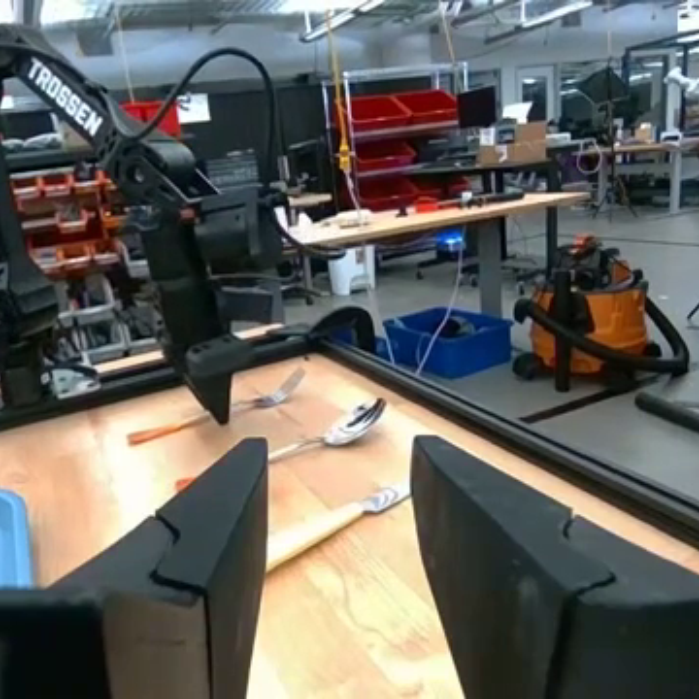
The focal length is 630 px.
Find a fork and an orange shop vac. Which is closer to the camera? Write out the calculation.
Fork: pixel (270, 399), depth ≈ 69.0 cm
Orange shop vac: pixel (591, 303), depth ≈ 240.1 cm
Depths: 69.0 < 240.1
Closer: fork
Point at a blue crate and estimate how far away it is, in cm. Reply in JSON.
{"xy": [465, 356], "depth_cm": 288.5}
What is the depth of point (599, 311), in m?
2.394
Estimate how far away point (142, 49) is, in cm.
480.8
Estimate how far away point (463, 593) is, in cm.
8.4
